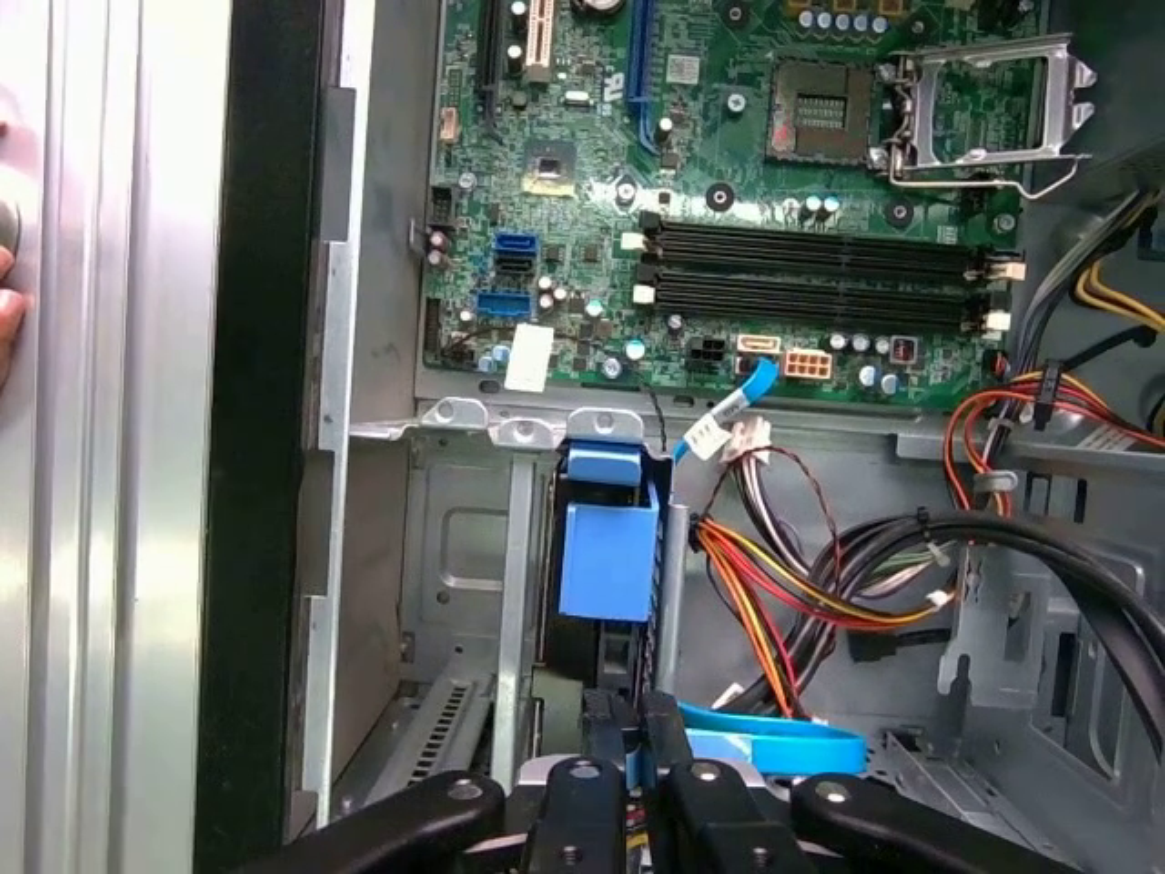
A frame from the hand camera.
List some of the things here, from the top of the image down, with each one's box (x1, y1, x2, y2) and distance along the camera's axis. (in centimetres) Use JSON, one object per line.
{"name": "green motherboard", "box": [424, 0, 1039, 410], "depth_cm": 30.3}
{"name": "gray metal computer case", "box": [297, 2, 1165, 872], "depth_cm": 27.5}
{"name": "metal CPU socket bracket", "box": [874, 35, 1096, 200], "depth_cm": 29.3}
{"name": "black cable bundle", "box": [983, 191, 1160, 464], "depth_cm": 28.5}
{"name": "blue plastic drive bracket", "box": [559, 481, 659, 623], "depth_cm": 16.7}
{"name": "black cable bundle", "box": [724, 510, 1165, 757], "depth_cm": 21.3}

